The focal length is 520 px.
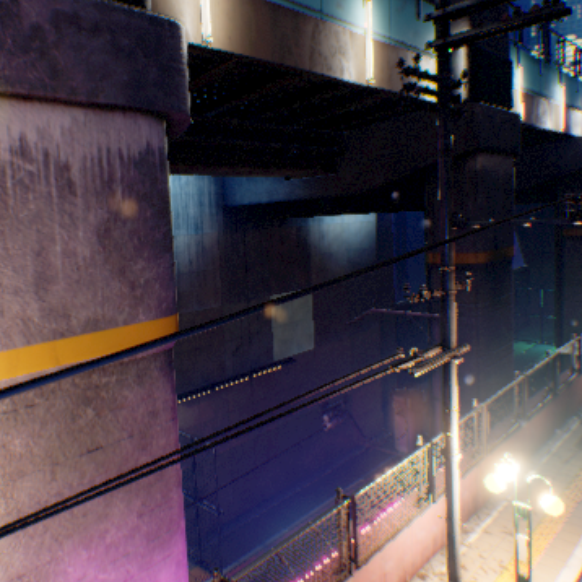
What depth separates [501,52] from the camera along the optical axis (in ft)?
54.3

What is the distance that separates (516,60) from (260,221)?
36.0ft

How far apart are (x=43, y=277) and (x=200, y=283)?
14.5m

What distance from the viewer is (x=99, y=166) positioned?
621cm

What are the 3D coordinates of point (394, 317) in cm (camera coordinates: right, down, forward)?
(660, 168, 3670)

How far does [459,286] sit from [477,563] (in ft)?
16.6

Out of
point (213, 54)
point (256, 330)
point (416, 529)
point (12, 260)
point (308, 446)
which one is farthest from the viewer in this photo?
point (308, 446)

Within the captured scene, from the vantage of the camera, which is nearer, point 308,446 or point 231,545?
point 231,545

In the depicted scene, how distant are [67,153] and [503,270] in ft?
48.4

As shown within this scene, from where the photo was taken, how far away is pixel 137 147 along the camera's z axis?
21.7 feet

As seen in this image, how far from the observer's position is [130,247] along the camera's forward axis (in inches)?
262

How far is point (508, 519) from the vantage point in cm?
1172

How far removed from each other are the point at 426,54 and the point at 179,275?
429 inches

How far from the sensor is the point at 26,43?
17.4ft

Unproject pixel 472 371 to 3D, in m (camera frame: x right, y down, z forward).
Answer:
(5.11, 2.29, 16.37)

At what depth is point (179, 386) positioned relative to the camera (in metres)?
19.6

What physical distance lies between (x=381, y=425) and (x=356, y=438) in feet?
8.32

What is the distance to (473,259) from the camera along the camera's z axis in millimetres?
15812

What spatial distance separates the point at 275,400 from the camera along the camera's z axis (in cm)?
2412

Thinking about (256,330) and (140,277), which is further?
(256,330)

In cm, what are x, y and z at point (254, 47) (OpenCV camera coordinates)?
(-71, -446, 931)

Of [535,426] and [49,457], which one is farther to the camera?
[535,426]

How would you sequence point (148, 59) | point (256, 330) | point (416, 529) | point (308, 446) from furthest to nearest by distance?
point (308, 446)
point (256, 330)
point (416, 529)
point (148, 59)
